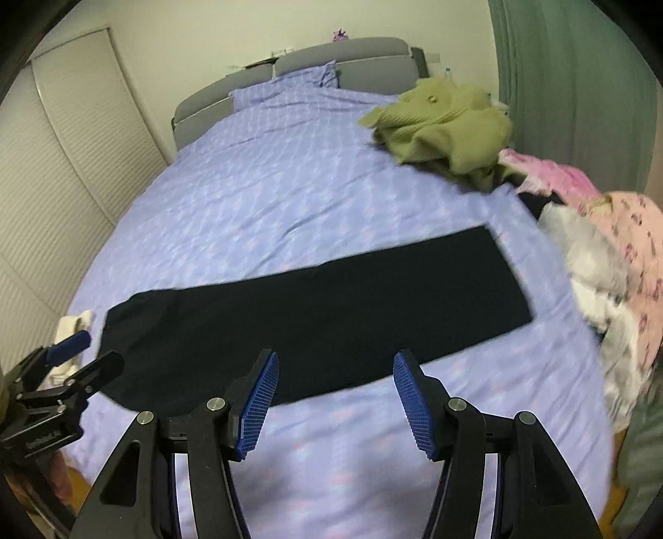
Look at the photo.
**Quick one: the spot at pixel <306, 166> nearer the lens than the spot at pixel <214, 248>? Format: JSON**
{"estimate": false}

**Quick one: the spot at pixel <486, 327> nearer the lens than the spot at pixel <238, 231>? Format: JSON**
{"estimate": true}

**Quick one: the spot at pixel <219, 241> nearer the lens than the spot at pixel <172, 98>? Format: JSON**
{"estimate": true}

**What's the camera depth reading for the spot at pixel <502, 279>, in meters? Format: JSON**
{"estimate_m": 0.335}

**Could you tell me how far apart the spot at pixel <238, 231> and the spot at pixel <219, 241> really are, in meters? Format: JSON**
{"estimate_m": 0.052}

